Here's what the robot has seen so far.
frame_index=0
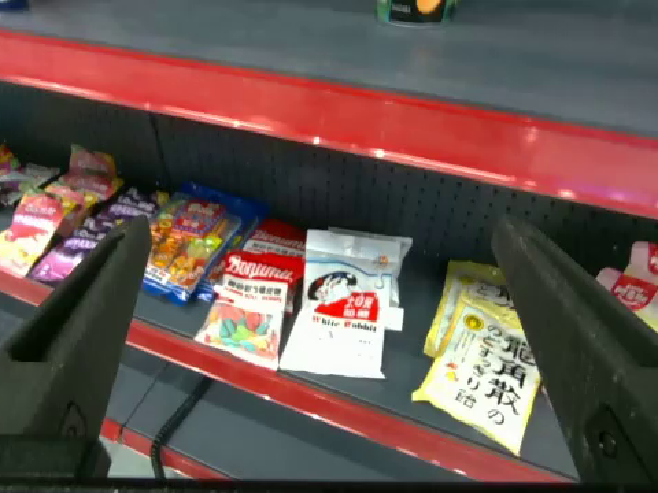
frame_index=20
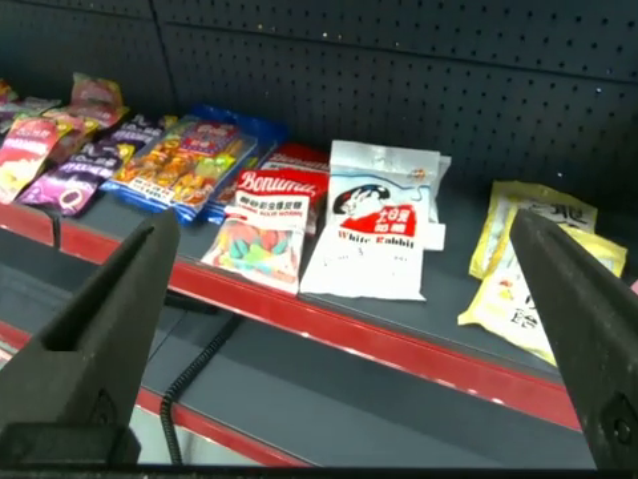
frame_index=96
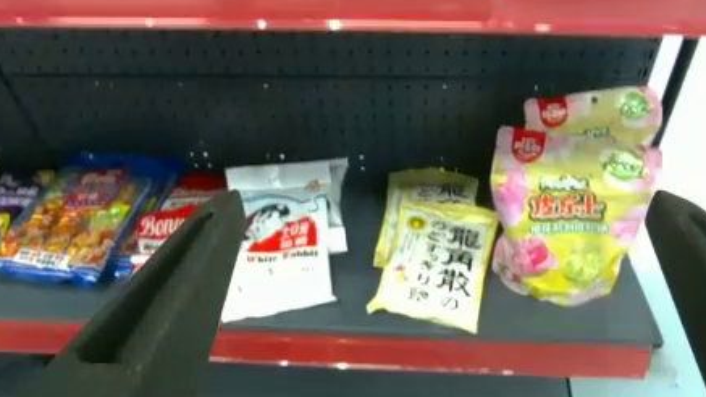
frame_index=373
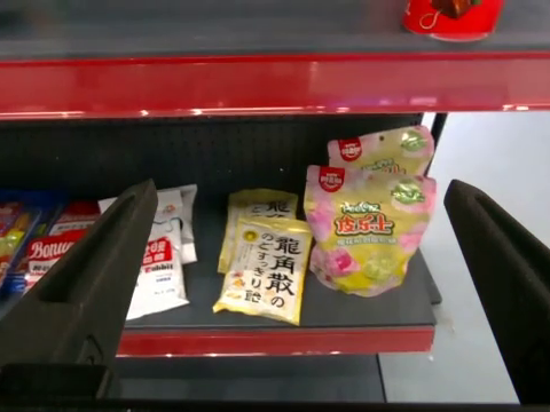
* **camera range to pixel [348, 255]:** 55cm
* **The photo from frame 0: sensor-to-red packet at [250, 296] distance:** 65cm
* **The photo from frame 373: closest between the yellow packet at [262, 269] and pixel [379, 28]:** Pixel [379, 28]
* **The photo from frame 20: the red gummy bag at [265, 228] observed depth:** 54cm
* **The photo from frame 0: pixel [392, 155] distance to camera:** 30cm
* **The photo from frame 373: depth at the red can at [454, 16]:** 25cm
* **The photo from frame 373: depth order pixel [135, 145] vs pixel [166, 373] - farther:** Pixel [166, 373]
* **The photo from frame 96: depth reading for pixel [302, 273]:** 66cm
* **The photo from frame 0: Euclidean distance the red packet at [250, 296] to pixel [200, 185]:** 28cm
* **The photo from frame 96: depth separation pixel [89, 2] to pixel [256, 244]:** 32cm
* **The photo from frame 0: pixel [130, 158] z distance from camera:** 86cm
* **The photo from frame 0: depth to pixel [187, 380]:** 100cm
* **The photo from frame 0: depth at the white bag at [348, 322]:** 63cm
